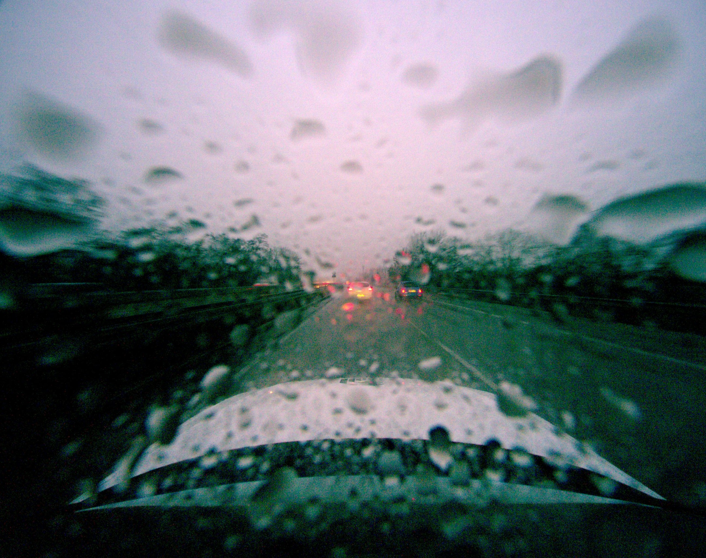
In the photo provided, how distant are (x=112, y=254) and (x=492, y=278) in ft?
117

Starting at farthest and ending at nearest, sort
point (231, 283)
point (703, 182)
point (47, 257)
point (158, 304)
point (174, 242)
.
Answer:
point (231, 283), point (174, 242), point (47, 257), point (703, 182), point (158, 304)

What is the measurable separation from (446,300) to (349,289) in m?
6.50

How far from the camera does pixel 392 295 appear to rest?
59.5ft

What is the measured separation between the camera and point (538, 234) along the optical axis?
59.5 feet

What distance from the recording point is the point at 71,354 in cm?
347

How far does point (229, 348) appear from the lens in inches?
239

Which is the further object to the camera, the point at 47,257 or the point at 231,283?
the point at 231,283

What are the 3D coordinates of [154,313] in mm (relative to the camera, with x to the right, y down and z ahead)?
(-4259, 750, 5517)

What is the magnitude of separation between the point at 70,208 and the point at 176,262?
1276 cm

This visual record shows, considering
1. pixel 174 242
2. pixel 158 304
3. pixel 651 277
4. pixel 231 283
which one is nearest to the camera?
pixel 158 304

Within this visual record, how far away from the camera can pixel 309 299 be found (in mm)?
20272

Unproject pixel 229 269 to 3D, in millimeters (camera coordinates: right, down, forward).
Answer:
(-21466, -1255, 44094)

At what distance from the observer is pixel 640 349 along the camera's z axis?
5598mm

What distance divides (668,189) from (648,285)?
21.1 ft

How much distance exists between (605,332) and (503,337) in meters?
3.25

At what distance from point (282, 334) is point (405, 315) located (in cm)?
1158

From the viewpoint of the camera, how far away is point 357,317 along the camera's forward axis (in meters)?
17.1

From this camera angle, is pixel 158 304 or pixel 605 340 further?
pixel 605 340

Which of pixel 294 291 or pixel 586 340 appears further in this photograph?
pixel 294 291

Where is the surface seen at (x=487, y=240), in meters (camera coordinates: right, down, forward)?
(13.18, -3.71, 26.82)

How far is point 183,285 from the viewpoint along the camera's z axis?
31.0 meters

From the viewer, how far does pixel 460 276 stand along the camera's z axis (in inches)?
1619
